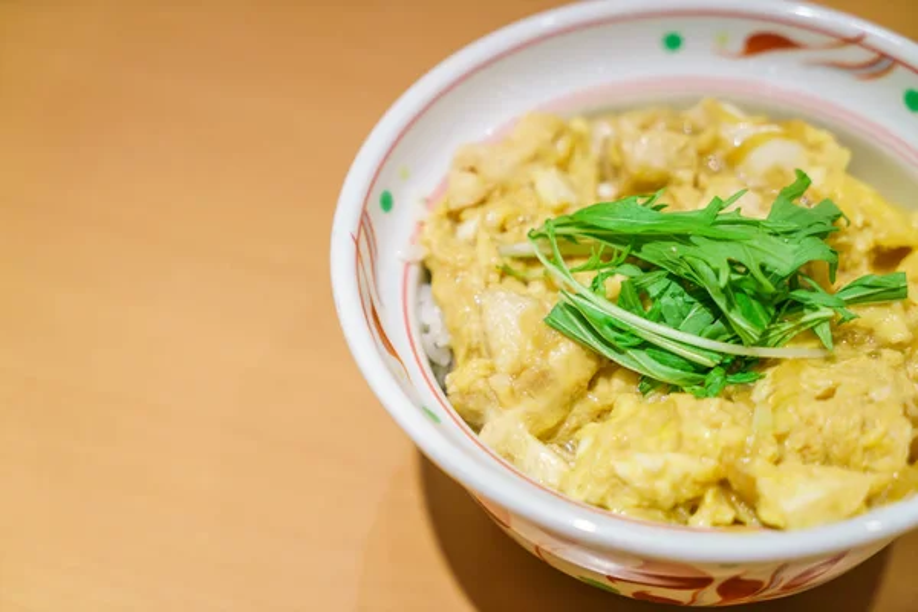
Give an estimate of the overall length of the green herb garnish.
8.4 centimeters
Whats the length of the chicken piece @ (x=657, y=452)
3.7 centimeters
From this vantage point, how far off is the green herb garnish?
26.2 centimeters
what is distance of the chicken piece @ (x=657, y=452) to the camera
23.8 centimeters
